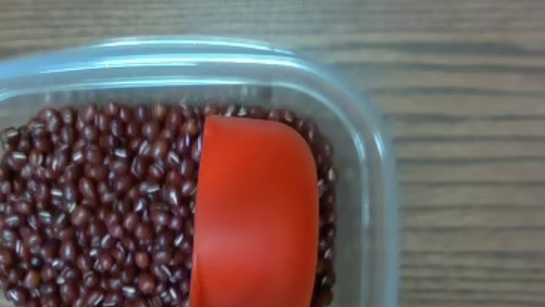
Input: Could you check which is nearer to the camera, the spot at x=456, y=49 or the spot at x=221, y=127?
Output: spot at x=221, y=127
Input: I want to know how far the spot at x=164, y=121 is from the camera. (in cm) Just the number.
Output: 17.7
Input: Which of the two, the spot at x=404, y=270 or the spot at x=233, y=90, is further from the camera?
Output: spot at x=404, y=270
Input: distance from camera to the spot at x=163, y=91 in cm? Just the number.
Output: 16.7
